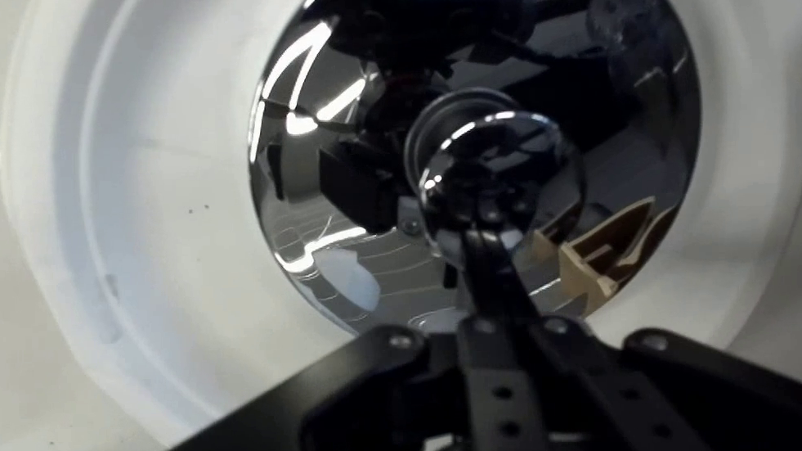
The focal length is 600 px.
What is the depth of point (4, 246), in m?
0.184
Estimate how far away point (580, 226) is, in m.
0.179
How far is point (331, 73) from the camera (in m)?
0.162
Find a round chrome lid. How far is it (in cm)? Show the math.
Pixel: (457, 43)
Edge pixels: (250, 137), (698, 137)
Size in the image = 698 - 250 = 448 px
Physical size ≈ 12.9 cm
Depth = focal length × physical size / size in the image = 600 × 12.9 / 448 = 17.3 cm
